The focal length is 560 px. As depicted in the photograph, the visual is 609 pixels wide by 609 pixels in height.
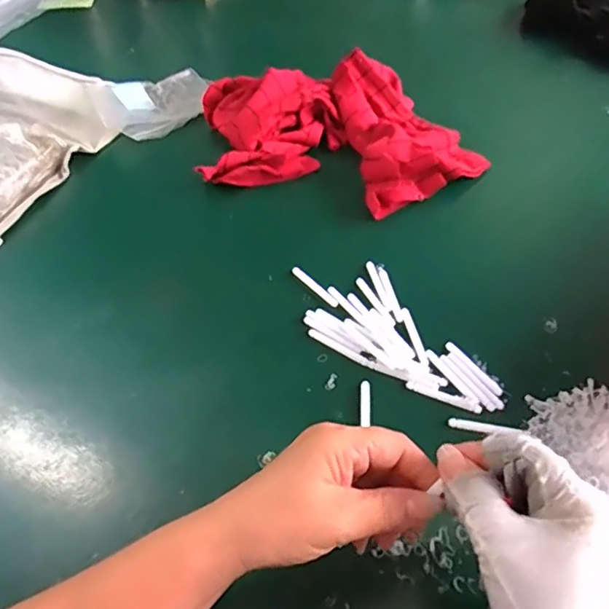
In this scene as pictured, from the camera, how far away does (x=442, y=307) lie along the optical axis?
0.50m

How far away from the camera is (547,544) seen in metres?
0.26

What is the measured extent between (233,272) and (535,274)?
288mm

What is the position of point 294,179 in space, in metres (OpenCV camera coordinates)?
(-0.011, -0.136, 0.610)

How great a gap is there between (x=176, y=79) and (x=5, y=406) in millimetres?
484

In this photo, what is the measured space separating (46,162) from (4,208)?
7.2 centimetres

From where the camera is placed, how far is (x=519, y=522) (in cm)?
27.0

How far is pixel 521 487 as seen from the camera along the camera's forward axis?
0.920 ft

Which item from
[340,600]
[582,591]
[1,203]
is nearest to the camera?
[582,591]

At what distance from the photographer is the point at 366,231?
1.836 ft

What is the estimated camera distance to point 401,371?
0.45m

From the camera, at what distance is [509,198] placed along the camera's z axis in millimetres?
601

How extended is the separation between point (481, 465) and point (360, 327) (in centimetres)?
20.5

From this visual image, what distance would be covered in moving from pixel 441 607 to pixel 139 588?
187 mm

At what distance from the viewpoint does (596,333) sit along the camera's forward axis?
1.556 ft

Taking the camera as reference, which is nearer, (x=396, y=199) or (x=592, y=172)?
(x=396, y=199)

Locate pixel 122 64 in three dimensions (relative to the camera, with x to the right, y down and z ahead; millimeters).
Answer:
(-317, -416, 971)

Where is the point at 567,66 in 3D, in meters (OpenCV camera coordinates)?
(0.351, -0.317, 0.747)

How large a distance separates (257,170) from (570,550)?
1.502ft

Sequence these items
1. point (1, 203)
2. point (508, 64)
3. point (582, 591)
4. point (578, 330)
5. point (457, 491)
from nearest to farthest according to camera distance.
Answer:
1. point (582, 591)
2. point (457, 491)
3. point (578, 330)
4. point (1, 203)
5. point (508, 64)

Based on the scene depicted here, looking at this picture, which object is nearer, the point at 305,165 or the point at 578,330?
the point at 578,330

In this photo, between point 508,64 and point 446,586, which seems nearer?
point 446,586

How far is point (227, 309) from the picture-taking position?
505 mm
